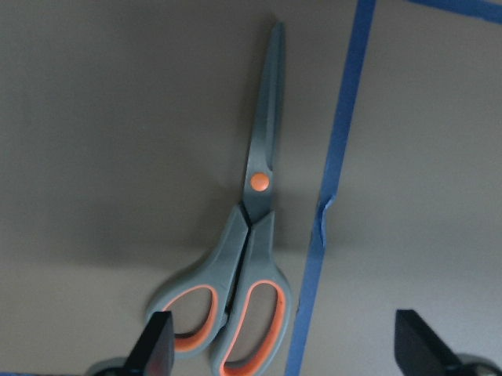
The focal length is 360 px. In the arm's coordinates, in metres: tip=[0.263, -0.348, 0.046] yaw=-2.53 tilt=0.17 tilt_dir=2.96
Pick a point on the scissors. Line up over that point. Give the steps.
Scissors: pixel (239, 265)
Spot straight below the gripper: (265, 273)
Gap right in the picture ≈ -0.014 m
Gap up in the picture ≈ 0.004 m
Picture right, in the arm's axes = (cos(yaw), sin(yaw)) = (cos(-2.53), sin(-2.53)) = (-0.819, -0.574)
Picture up, in the arm's axes = (-sin(yaw), cos(yaw)) = (0.574, -0.819)
Move = gap right × picture right + gap up × picture up = -0.014 × (-0.819, -0.574) + 0.004 × (0.574, -0.819) = (0.014, 0.005) m
Target = tip + move = (0.263, -0.348) + (0.014, 0.005) = (0.277, -0.343) m
Length of the move = √(0.014² + 0.005²) = 0.015 m
Already lined up (within 0.02 m)? 0.015 < 0.02, so yes
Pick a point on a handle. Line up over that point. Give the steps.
Handle: pixel (259, 270)
Spot straight below the gripper: (265, 273)
Gap right in the picture ≈ -0.003 m
Gap up in the picture ≈ 0.002 m
Picture right, in the arm's axes = (cos(yaw), sin(yaw)) = (cos(-2.53), sin(-2.53)) = (-0.819, -0.574)
Picture up, in the arm's axes = (-sin(yaw), cos(yaw)) = (0.574, -0.819)
Move = gap right × picture right + gap up × picture up = -0.003 × (-0.819, -0.574) + 0.002 × (0.574, -0.819) = (0.004, 0.000) m
Target = tip + move = (0.263, -0.348) + (0.004, 0.000) = (0.267, -0.348) m
Length of the move = √(0.004² + 0.000²) = 0.004 m
Already lined up (within 0.02 m)? 0.004 < 0.02, so yes
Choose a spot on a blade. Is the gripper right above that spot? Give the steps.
Blade: pixel (259, 182)
Spot straight below the gripper: (265, 273)
Gap right in the picture ≈ -0.003 m
Gap up in the picture ≈ 0.052 m
Picture right, in the arm's axes = (cos(yaw), sin(yaw)) = (cos(-2.53), sin(-2.53)) = (-0.819, -0.574)
Picture up, in the arm's axes = (-sin(yaw), cos(yaw)) = (0.574, -0.819)
Move = gap right × picture right + gap up × picture up = -0.003 × (-0.819, -0.574) + 0.052 × (0.574, -0.819) = (0.032, -0.041) m
Target = tip + move = (0.263, -0.348) + (0.032, -0.041) = (0.295, -0.389) m
Length of the move = √(0.032² + (-0.041)²) = 0.052 m
Lined up (within 0.02 m)? 0.052 ≥ 0.02, so no
